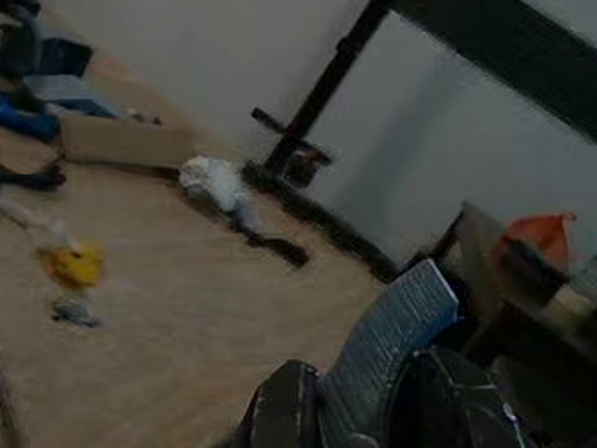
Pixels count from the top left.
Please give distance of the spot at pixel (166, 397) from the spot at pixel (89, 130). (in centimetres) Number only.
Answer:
29.9
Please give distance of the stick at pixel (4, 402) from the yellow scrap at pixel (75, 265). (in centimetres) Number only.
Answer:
12.7
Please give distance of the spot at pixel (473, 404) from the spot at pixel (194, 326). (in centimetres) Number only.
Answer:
36.0
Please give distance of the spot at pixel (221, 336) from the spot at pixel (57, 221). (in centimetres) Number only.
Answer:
12.5
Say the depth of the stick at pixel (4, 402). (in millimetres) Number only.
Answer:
282
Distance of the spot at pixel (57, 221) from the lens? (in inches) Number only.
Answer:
17.7
